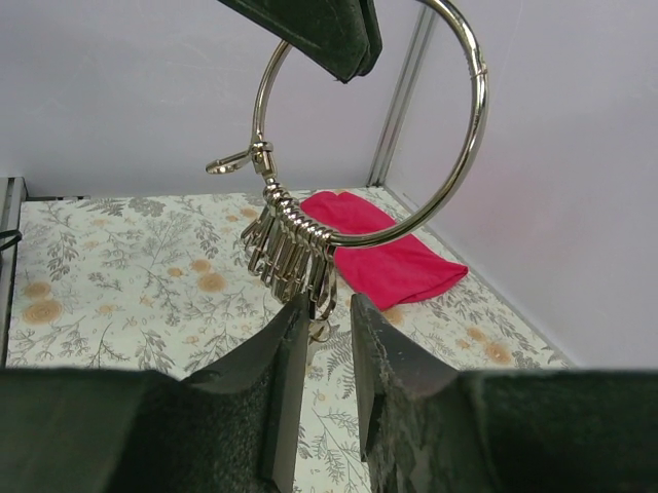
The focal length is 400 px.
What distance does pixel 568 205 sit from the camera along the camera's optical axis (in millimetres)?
621

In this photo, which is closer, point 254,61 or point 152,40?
point 152,40

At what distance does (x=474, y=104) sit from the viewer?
11.0cm

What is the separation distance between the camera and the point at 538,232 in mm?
668

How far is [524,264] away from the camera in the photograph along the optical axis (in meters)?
0.698

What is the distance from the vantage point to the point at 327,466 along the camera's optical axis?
0.405 m

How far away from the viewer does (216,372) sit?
0.077 m

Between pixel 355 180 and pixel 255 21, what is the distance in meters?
0.884

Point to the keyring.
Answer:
(480,108)

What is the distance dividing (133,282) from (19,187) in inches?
11.94

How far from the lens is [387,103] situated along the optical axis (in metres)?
0.906

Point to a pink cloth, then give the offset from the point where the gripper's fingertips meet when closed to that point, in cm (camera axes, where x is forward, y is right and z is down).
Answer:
[396,262], offset (55.2, 11.1, 0.1)

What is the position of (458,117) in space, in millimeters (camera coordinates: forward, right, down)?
(787, 246, -263)

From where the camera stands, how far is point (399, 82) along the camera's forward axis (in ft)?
2.892

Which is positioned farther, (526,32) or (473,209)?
(473,209)

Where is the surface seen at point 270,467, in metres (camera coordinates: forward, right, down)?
(0.066, -0.010, 0.036)

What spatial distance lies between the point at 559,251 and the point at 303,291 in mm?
619

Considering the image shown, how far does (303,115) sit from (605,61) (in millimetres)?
519

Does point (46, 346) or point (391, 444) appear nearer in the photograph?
point (391, 444)
